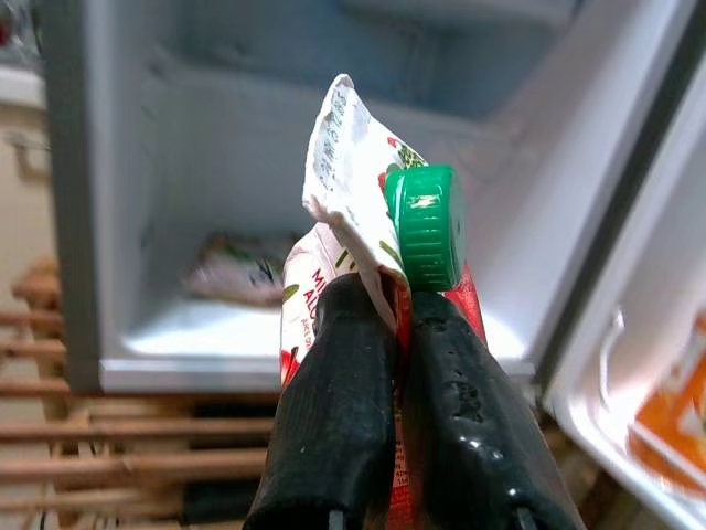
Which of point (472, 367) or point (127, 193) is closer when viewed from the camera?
point (472, 367)

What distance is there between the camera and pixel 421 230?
87mm

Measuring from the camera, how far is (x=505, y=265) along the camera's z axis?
475 millimetres

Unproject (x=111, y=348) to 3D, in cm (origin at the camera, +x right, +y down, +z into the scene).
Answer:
(-16.9, 6.2, 31.3)

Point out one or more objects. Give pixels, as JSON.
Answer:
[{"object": "green-capped carton", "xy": [364, 188]}]

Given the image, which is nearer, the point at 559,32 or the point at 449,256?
the point at 449,256

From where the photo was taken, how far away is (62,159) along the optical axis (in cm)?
25.2

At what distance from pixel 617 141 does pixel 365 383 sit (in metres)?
0.383

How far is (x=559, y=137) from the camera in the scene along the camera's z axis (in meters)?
0.418

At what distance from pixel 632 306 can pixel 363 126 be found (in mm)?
331

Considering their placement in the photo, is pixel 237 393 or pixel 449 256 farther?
pixel 237 393

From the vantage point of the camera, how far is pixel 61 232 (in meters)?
0.268

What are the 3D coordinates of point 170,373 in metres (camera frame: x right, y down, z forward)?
(-0.134, 0.084, 0.329)

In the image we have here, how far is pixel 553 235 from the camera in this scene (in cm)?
41.5

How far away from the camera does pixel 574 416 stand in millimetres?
360

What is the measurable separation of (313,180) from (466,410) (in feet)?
0.132

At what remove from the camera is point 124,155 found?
0.272 metres

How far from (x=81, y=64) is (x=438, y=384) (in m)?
0.264
